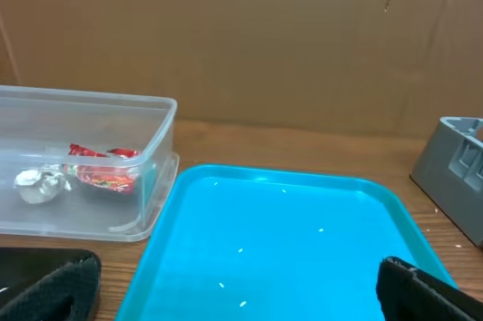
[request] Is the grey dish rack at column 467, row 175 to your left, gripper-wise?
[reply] no
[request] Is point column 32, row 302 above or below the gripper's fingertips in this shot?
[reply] In the shot, point column 32, row 302 is below the gripper's fingertips.
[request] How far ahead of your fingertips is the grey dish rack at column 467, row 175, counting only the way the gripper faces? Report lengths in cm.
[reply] Roughly 26.6cm ahead of the tips.
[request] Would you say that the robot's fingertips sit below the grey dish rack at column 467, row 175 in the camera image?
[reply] Yes.
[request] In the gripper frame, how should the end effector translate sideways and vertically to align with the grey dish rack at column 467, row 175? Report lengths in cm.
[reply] It's 29.8cm to the right and 10.9cm down.
